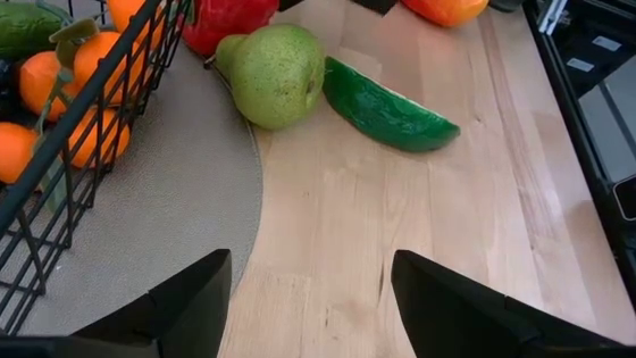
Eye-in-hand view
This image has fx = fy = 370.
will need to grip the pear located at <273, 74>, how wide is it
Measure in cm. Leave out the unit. 7
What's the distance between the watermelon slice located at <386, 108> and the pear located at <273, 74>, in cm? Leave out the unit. 11
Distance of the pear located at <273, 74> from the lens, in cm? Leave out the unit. 26
